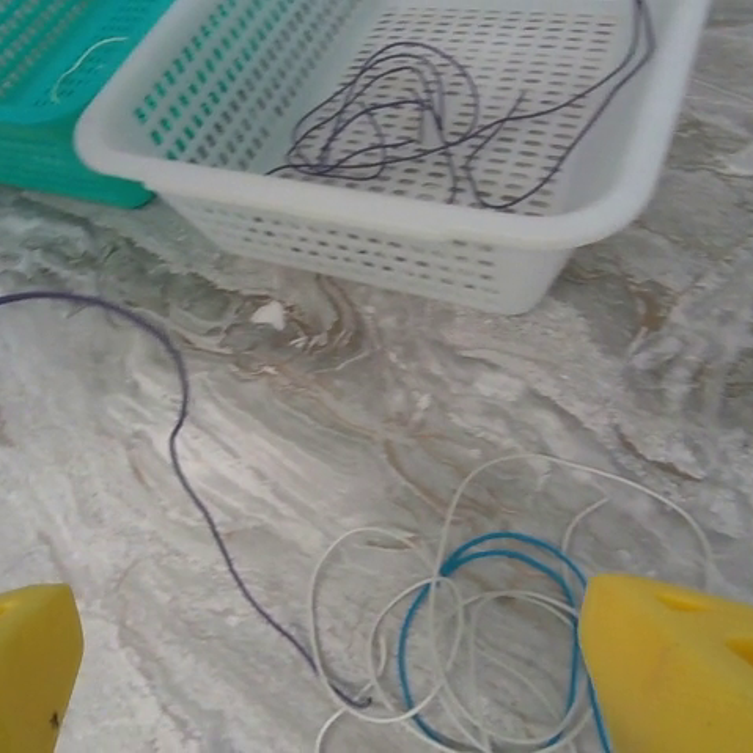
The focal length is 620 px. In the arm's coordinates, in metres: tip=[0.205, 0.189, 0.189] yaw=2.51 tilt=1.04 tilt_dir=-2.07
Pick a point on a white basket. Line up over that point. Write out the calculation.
White basket: pixel (197, 115)
Going straight down, the gripper lands at: (430, 710)
Gap right in the image ≈ -0.095 m
Gap up in the image ≈ 0.302 m
Image right, in the arm's axes = (cos(yaw), sin(yaw)) = (cos(2.51), sin(2.51)) = (-0.807, 0.590)
Image up, in the arm's axes = (-sin(yaw), cos(yaw)) = (-0.590, -0.807)
Move = gap right × image right + gap up × image up = -0.095 × (-0.807, 0.590) + 0.302 × (-0.590, -0.807) = (-0.102, -0.300) m
New position = tip + move = (0.205, 0.189) + (-0.102, -0.300) = (0.103, -0.111) m
Distance to move = √((-0.102)² + (-0.300)²) = 0.317 m
Already lined up (within 0.02 m)? 0.317 ≥ 0.02, so no
